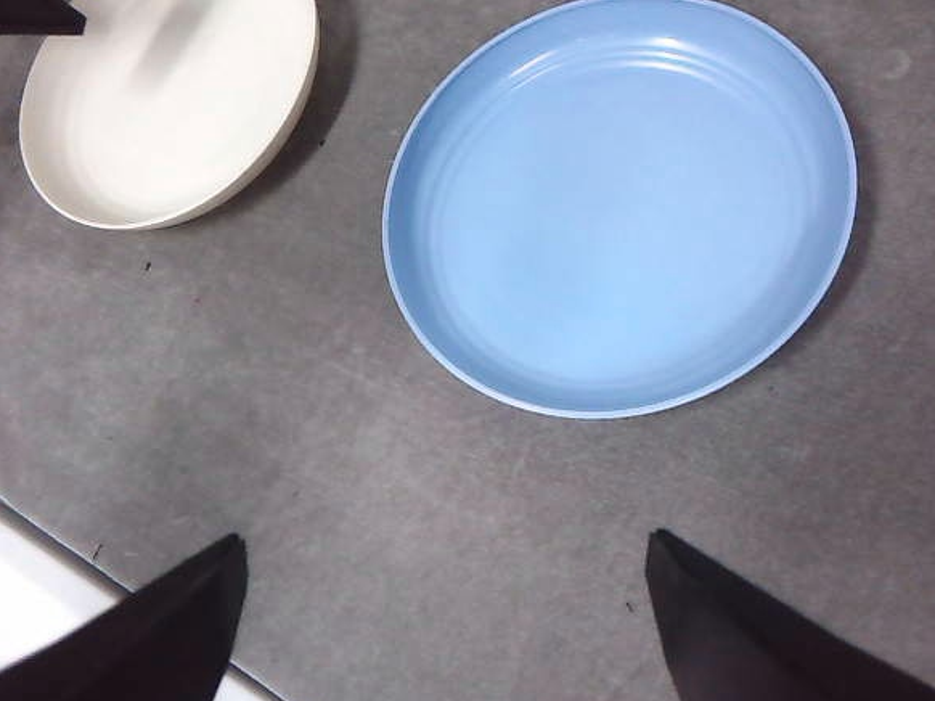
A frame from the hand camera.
### To slide the white plate at (153, 114) to the horizontal centre of the photo, which way should it move, left or right?
Right.

### Measured horizontally, which side edge of the photo is a shorter distance from the blue plate at (620, 200): left or right?
Right.

### Which edge of the photo, right or left, is the white plate at (153, 114) nearer to?
Left.

